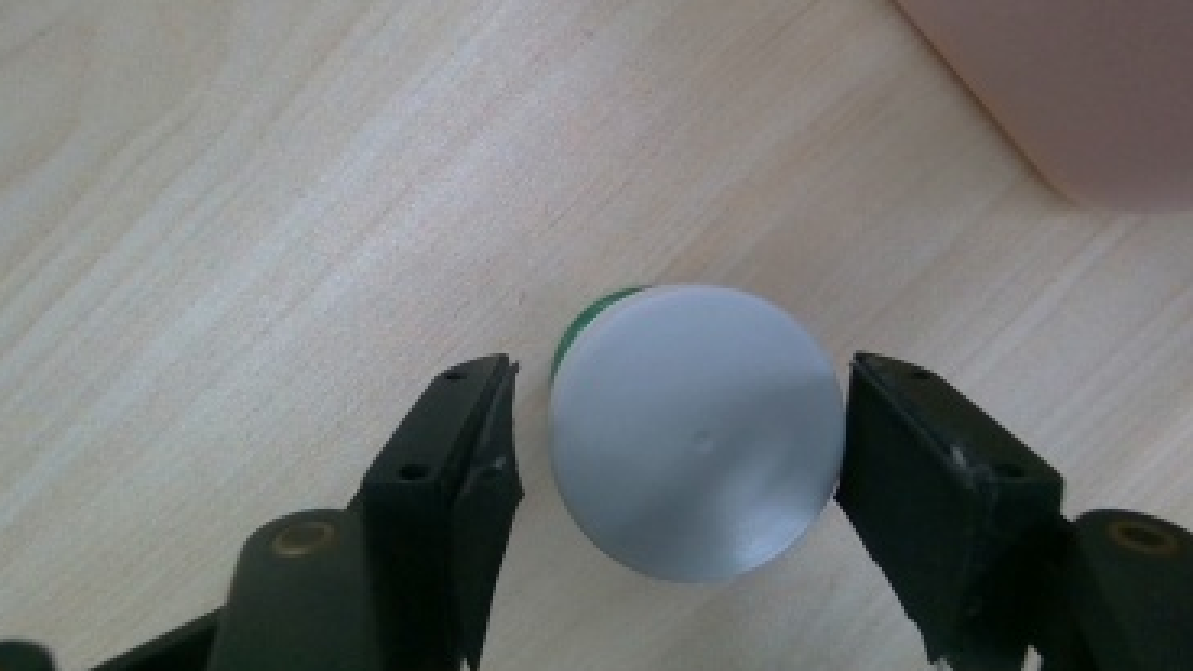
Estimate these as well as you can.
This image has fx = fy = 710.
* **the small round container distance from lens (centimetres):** 9.2
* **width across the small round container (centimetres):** 3.9
